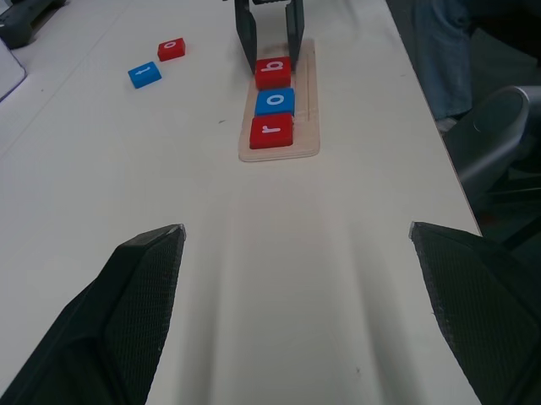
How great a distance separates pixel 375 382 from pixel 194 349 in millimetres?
96

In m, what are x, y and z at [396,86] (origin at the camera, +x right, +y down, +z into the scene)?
(0.112, -0.105, 0.304)

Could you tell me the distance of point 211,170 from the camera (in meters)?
0.278

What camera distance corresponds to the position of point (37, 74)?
0.499m

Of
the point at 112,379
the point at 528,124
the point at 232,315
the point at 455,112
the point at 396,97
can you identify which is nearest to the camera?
the point at 112,379

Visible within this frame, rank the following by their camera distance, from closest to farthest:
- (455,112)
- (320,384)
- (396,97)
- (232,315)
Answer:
(320,384) < (232,315) < (396,97) < (455,112)

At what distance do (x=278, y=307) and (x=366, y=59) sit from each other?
10.67 inches

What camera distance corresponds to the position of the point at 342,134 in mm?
275

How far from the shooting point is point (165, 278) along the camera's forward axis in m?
0.086

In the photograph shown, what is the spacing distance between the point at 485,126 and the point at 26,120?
0.590 meters

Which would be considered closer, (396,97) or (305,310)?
(305,310)

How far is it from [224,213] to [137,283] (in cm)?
17.4

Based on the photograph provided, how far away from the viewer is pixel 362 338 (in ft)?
0.563

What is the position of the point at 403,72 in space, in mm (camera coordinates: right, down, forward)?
(123, -122, 315)

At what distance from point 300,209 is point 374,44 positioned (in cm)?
23.2

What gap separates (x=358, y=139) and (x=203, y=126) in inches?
5.77

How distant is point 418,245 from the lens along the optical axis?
0.330 ft

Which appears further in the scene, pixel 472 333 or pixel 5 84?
pixel 5 84

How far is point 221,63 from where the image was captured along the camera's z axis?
1.290 ft

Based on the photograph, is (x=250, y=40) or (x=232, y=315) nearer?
(x=232, y=315)

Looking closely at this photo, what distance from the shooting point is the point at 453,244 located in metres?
0.082

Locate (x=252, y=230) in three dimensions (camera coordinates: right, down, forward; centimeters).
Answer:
(-1.4, 2.0, 22.9)

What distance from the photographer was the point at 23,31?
570mm
